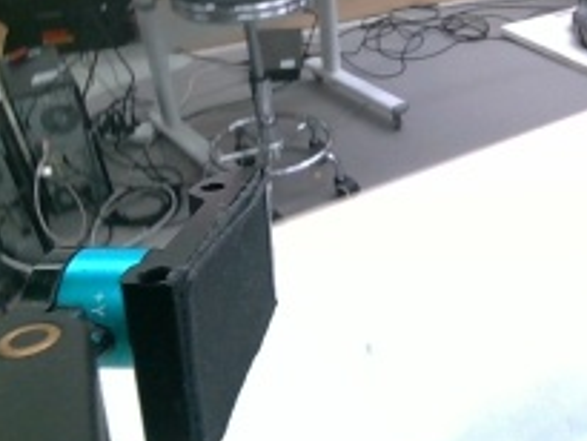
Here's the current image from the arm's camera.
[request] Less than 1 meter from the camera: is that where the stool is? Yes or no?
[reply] no
